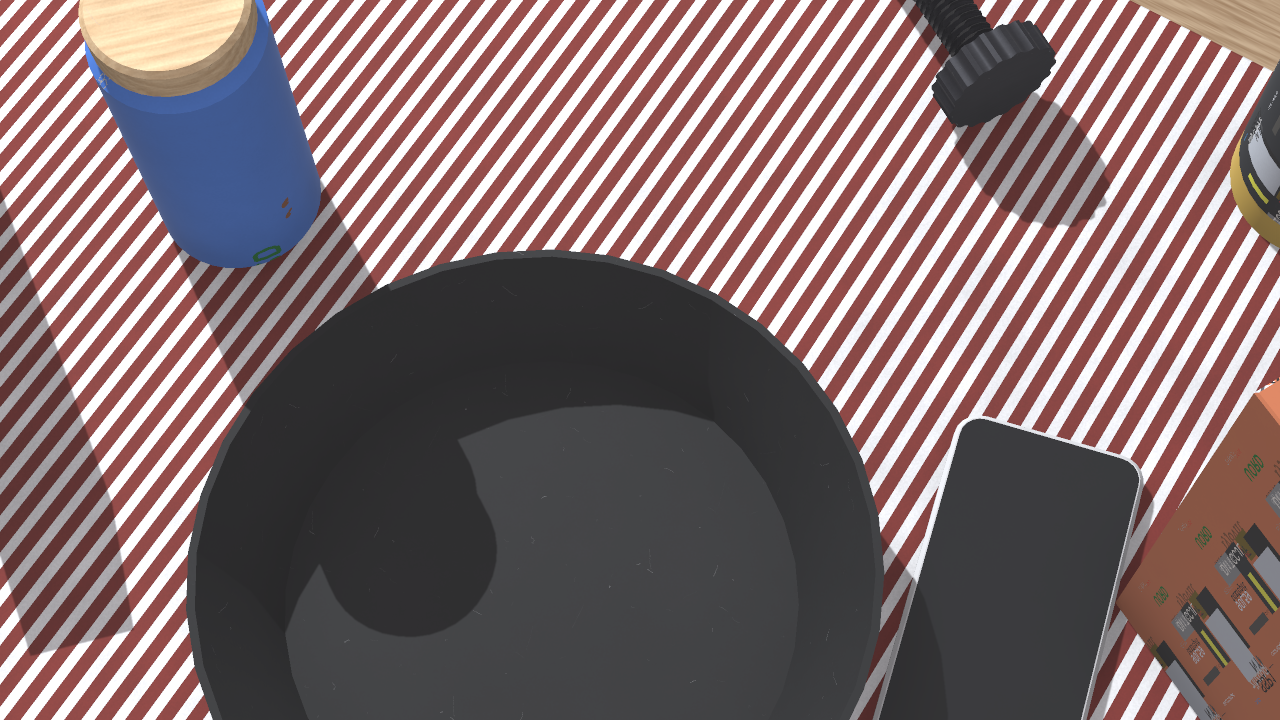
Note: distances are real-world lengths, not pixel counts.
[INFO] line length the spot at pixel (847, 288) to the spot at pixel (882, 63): 102 millimetres.
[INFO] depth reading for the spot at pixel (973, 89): 811 millimetres.
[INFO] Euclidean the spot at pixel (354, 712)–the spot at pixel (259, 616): 48 millimetres.
